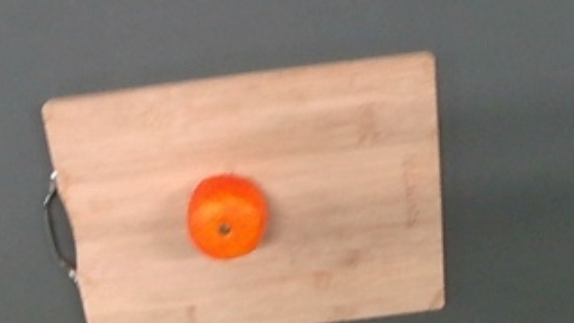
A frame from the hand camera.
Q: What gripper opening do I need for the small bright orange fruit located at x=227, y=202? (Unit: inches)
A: 2.6 in
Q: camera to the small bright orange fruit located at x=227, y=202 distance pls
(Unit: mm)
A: 567 mm
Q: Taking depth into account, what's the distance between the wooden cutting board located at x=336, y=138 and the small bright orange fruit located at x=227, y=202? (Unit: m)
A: 0.114 m
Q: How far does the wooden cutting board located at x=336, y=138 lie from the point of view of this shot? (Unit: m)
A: 0.605 m
